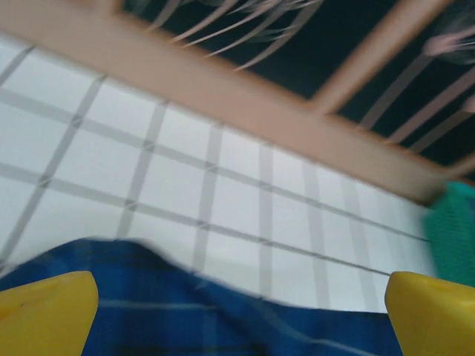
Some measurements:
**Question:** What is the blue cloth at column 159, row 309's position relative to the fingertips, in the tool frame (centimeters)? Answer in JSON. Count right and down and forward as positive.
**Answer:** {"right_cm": -8.1, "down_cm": 18.0, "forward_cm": 14.0}

